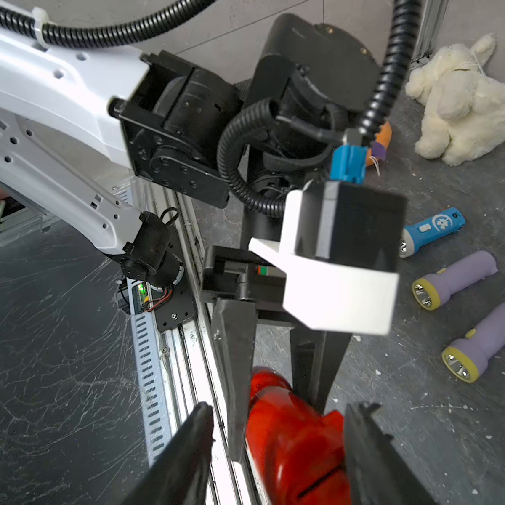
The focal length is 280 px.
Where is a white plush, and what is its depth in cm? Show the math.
Location: (469, 118)
Edge pixels: (438, 51), (480, 156)
Apparent span = sqrt((480 - 438)^2 + (156 - 51)^2) = 113 px
Actual span: about 21.2 cm
Distance from the camera = focal length * actual span / apparent span = 280 * 21.2 / 113 = 52.5 cm
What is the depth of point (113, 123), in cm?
17.1
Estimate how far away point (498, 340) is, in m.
0.375
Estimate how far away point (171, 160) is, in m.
0.177
